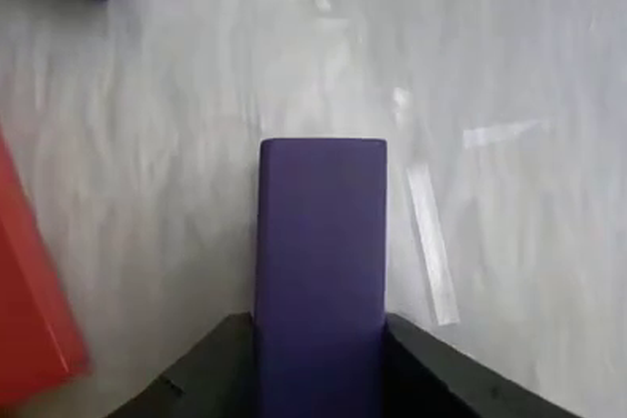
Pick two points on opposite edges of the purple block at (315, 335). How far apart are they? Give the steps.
Actual span: about 2.2 cm
Endpoints: (257, 334), (379, 337)
Span in the image = sqrt((379 - 257)^2 + (337 - 334)^2) = 122 px
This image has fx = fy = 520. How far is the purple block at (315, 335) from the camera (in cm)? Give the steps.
Distance from the camera = focal length * actual span / span in the image = 520 * 2.2 / 122 = 9.4 cm
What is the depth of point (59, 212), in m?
0.115
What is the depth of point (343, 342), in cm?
9.2
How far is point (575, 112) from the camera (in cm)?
11.6
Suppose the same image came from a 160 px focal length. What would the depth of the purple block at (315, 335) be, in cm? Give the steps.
Distance from the camera = focal length * actual span / span in the image = 160 * 2.2 / 122 = 2.9 cm
